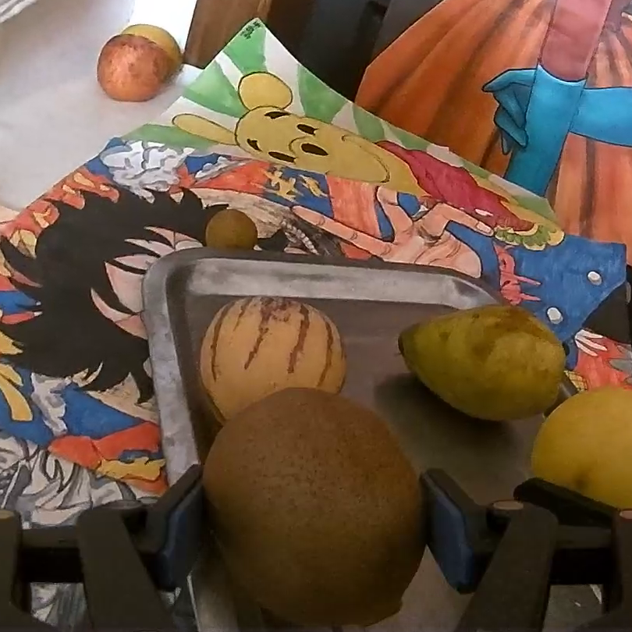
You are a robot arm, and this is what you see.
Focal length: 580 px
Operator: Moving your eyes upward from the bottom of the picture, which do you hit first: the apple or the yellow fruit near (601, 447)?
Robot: the yellow fruit
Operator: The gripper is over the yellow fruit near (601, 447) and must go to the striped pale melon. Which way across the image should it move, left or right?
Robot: left
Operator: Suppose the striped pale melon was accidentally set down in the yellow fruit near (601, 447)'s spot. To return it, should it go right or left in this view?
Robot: left
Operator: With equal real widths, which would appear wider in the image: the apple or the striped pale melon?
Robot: the striped pale melon
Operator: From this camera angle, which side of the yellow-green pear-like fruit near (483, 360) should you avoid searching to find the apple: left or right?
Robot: right
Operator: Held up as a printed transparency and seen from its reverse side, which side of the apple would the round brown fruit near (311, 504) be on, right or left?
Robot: left
